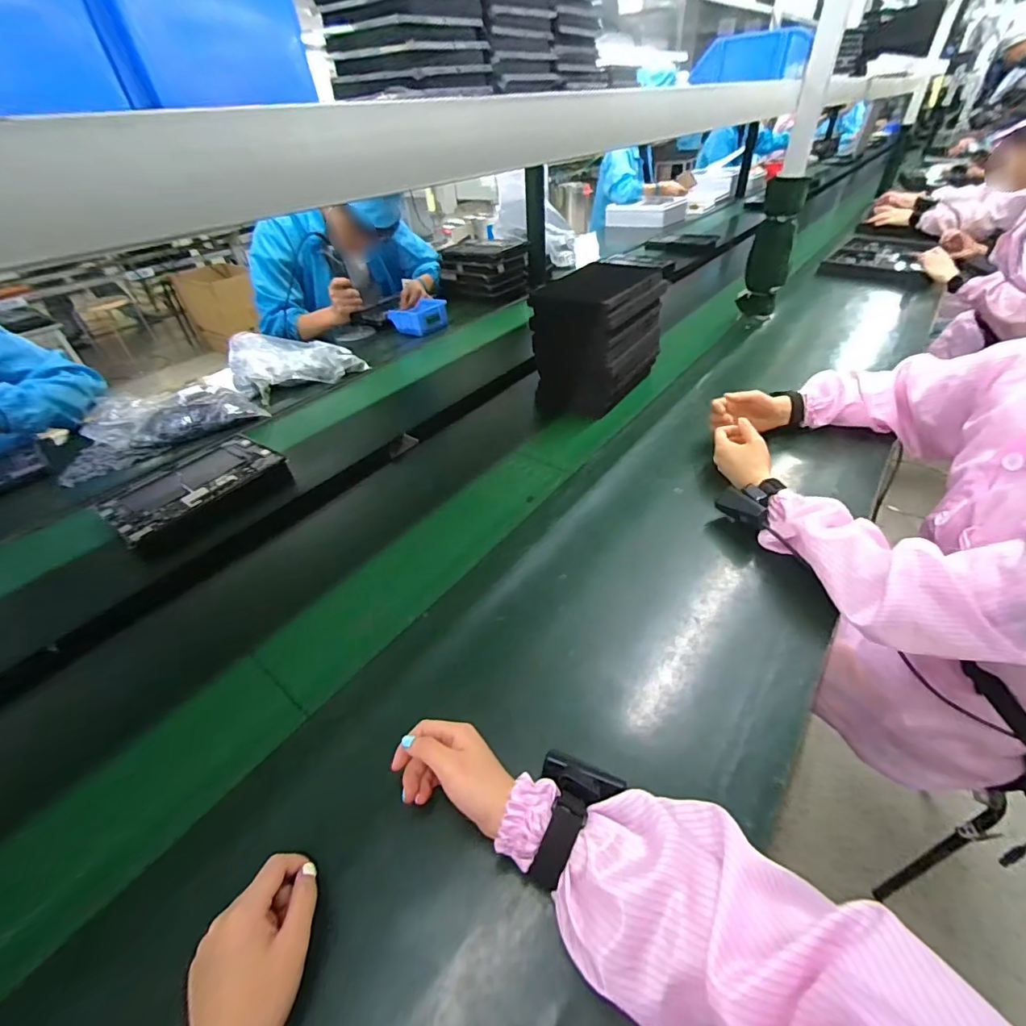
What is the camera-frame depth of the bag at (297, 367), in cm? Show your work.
Opposite edges: (227, 347), (370, 366)
True span parallel to the image plane ≈ 33.6 cm
Span in the image = √((370 - 227)² + (366 - 347)²) = 144 px
Focal length ≈ 460 px
Distance from the camera = focal length · true span / span in the image = 460 · 33.6 / 144 = 107.3 cm
